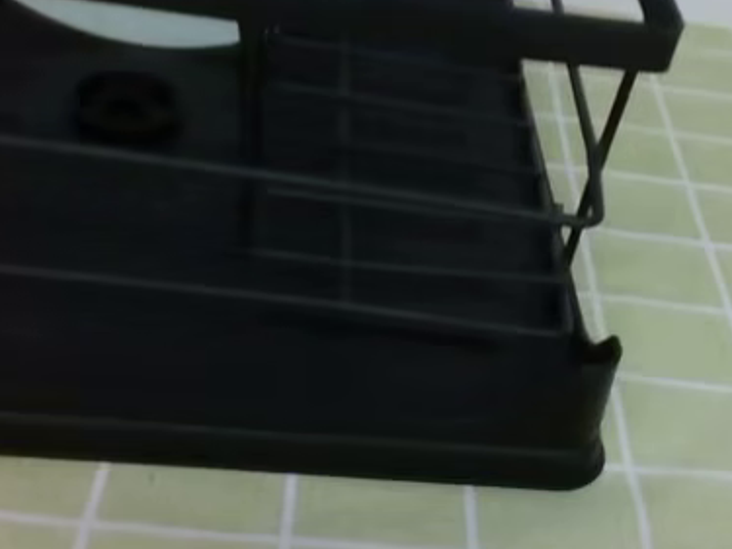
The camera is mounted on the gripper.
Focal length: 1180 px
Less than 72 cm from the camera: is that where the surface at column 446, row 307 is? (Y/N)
Y
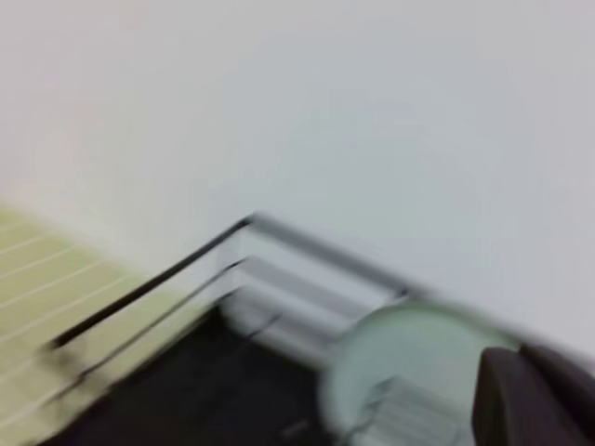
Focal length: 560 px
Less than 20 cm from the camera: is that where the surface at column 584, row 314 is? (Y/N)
N
